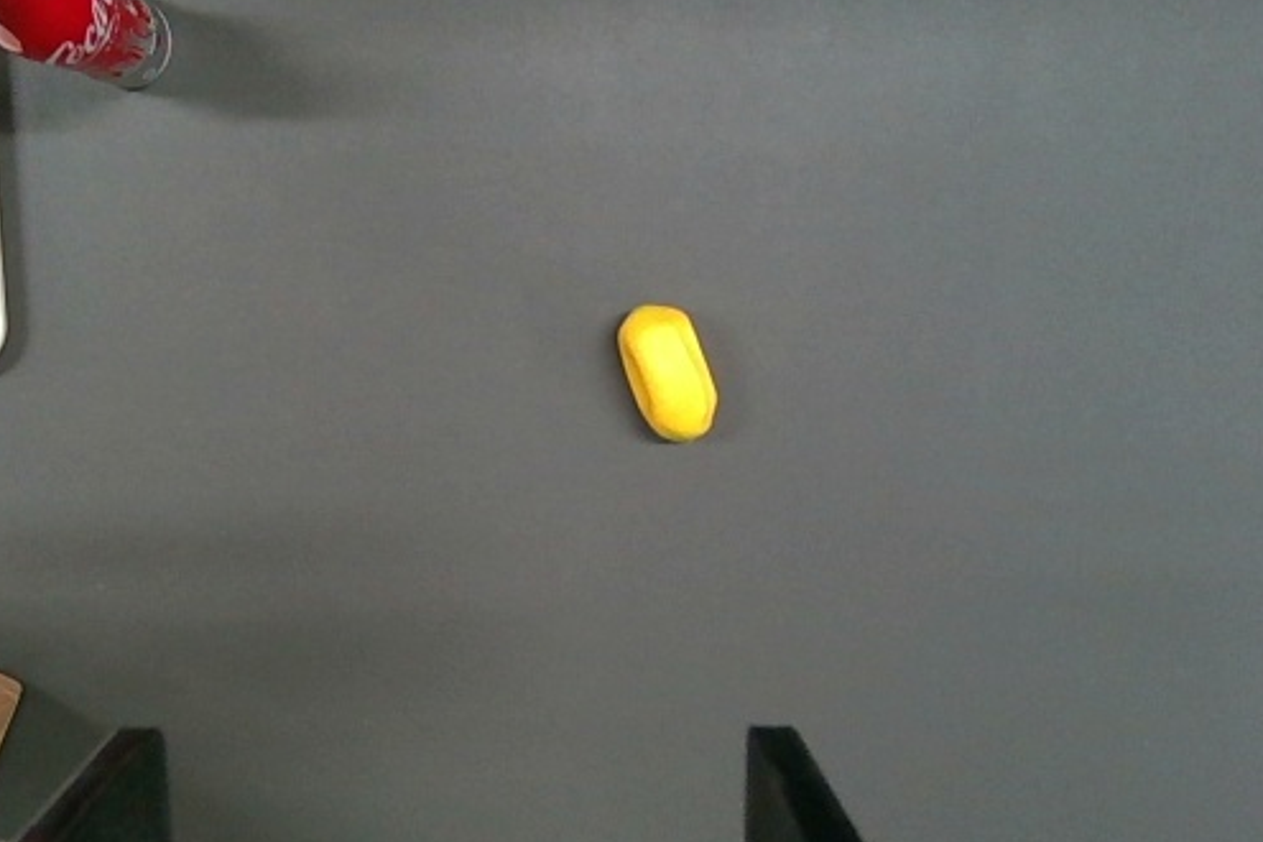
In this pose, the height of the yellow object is 4.7 cm.
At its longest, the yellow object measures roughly 8.0 cm.
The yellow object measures 4.6 cm across.
